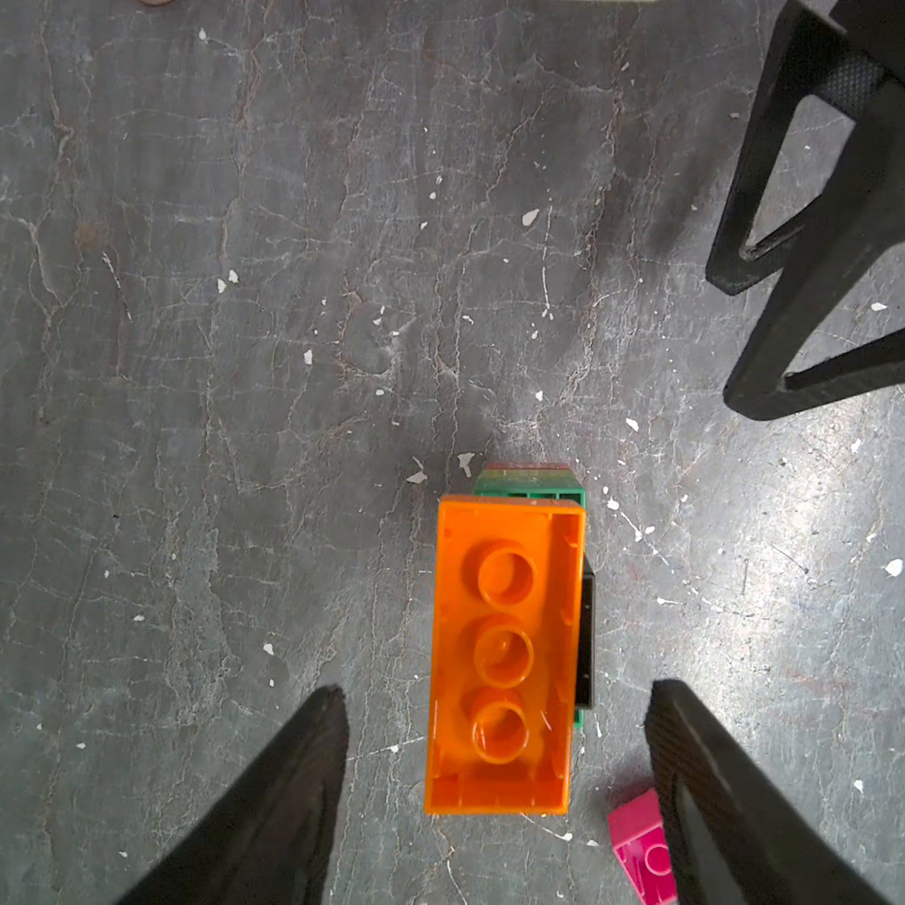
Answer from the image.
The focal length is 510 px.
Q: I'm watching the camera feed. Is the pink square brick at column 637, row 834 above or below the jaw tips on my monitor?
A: In the image, the pink square brick at column 637, row 834 is below the jaw tips.
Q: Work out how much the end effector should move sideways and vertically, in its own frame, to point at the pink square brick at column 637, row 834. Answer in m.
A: Shift 0.061 m to the right and 0.160 m down.
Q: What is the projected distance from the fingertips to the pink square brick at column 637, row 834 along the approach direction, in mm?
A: 62 mm along the approach axis.
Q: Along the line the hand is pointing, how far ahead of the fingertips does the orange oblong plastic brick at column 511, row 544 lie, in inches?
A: 1.0 in ahead.
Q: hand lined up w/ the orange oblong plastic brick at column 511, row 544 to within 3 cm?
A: yes
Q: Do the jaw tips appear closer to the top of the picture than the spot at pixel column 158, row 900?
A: Yes.
